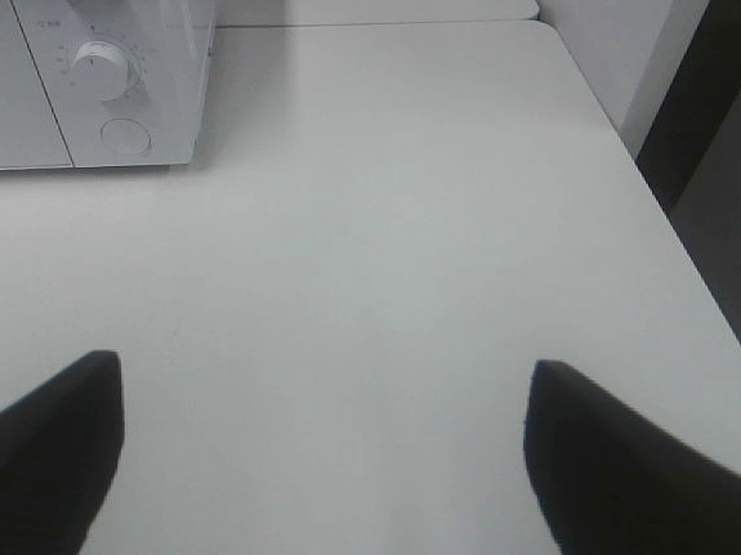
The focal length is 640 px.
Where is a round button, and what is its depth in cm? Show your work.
Pixel: (126, 137)
Opposite edges: (102, 137), (150, 137)
Apparent size = 150 - 102 = 48 px
Actual size ≈ 3.5 cm
Depth = focal length × actual size / apparent size = 640 × 3.5 / 48 = 46.7 cm
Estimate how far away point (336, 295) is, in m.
0.436
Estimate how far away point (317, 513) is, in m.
0.337
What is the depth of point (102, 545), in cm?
33.0
